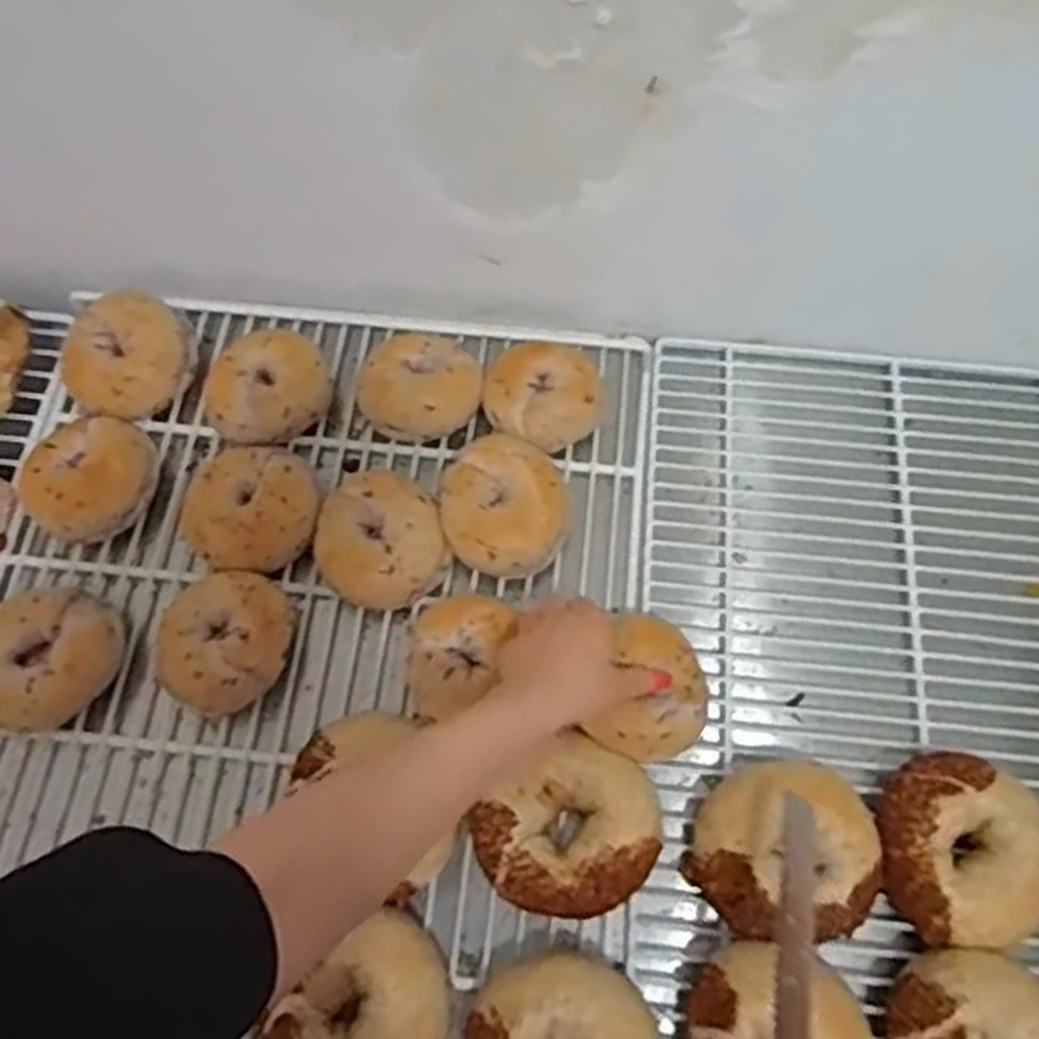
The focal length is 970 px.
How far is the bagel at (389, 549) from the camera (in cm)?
73.0
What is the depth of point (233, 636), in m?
0.666
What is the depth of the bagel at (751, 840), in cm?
63.5
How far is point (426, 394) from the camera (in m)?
0.760
